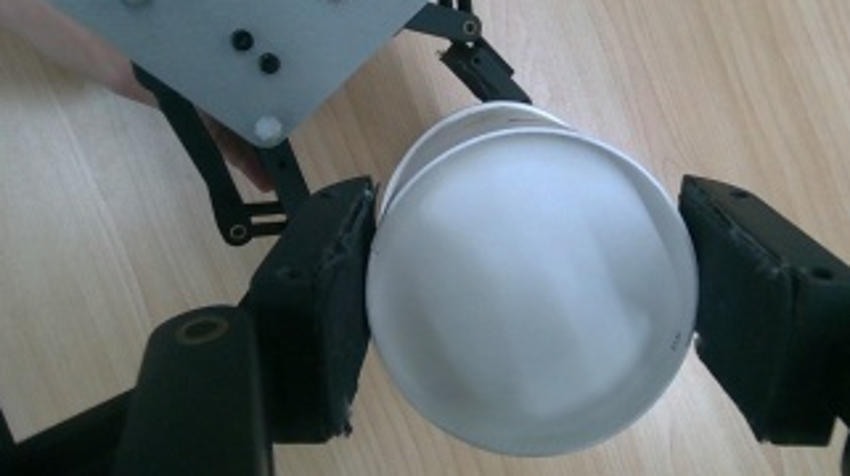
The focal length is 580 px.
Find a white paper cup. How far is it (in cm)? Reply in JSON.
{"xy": [533, 281], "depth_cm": 8.9}
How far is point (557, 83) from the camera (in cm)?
32.0
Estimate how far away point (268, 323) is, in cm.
7.0
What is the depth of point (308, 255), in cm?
7.5
